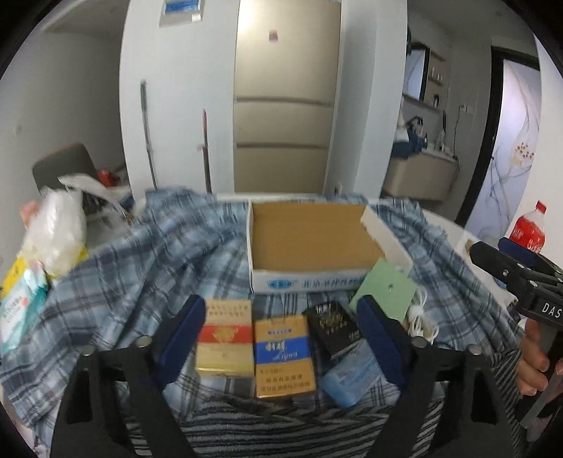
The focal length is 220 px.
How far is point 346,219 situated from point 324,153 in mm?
819

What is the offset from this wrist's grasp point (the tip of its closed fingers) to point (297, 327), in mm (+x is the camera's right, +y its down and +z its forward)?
(17, 57, 77)

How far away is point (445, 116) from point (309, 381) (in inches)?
96.73

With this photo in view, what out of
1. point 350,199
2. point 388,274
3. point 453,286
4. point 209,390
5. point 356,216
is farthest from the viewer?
point 350,199

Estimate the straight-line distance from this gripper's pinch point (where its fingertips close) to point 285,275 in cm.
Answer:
12.2

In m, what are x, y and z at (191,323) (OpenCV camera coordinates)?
(-0.041, 0.039, 0.088)

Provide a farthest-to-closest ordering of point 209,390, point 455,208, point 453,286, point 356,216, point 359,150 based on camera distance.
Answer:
1. point 455,208
2. point 359,150
3. point 356,216
4. point 453,286
5. point 209,390

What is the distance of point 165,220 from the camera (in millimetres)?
352

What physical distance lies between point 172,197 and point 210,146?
1.255 m

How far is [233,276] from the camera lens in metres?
0.295

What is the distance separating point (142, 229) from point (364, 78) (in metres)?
1.436

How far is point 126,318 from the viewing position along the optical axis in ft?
0.609

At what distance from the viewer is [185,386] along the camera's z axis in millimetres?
159

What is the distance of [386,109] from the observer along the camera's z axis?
41.84 inches

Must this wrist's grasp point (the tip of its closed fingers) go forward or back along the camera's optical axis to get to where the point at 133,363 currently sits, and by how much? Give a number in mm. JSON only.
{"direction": "back", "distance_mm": 78}

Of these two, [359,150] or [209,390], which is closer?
[209,390]

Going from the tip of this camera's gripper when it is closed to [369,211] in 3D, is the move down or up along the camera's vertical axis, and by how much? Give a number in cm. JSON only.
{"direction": "up", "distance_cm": 8.9}

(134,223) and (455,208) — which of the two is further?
(455,208)

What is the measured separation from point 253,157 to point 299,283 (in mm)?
962

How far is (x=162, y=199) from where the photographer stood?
38.2 cm

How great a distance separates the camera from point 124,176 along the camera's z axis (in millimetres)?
2582

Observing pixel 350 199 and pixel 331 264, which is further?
pixel 350 199

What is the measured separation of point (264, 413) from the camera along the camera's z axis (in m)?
0.135

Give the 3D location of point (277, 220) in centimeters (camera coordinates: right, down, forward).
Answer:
(-0.7, -3.4, 41.4)

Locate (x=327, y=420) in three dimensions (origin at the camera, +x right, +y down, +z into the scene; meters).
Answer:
(0.039, 0.154, 0.131)

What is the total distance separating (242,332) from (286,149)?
1.044m

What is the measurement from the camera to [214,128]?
1.376 metres
